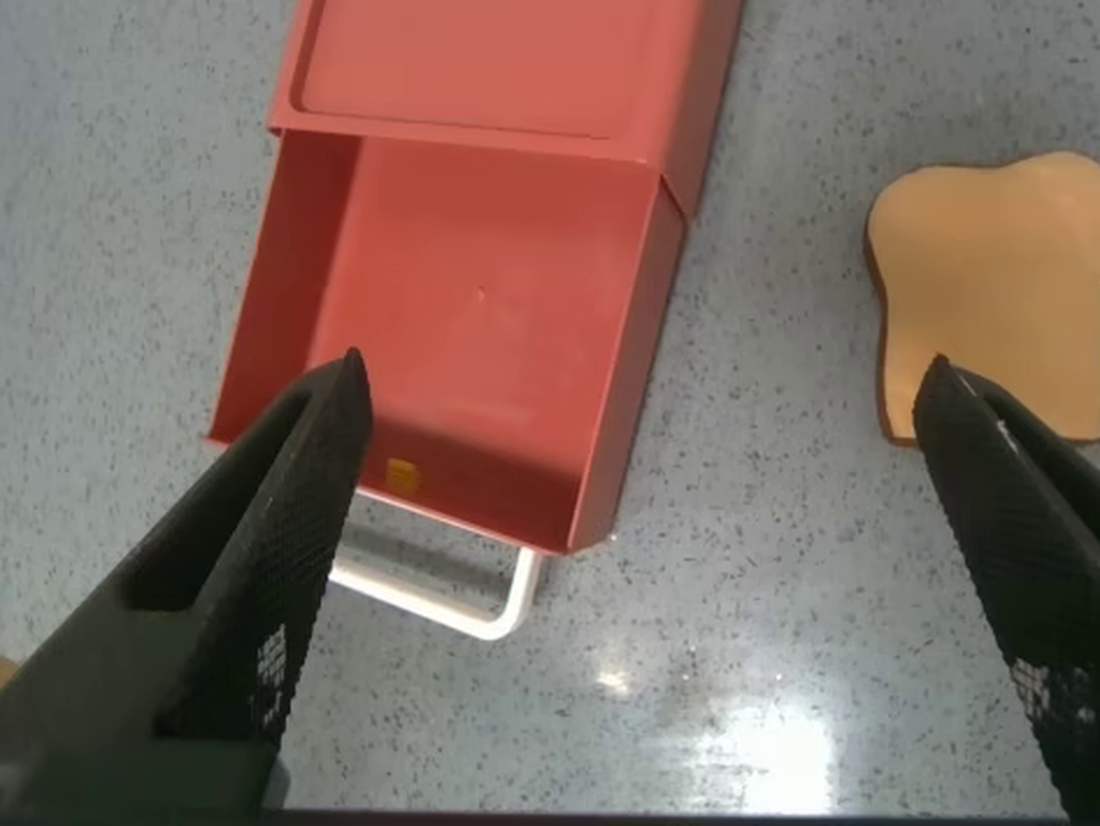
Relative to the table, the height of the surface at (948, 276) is 2.3 cm.
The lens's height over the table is 35.3 cm.
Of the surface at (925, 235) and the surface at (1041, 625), the surface at (925, 235) is lower.
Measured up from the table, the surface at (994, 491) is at 24.0 cm.
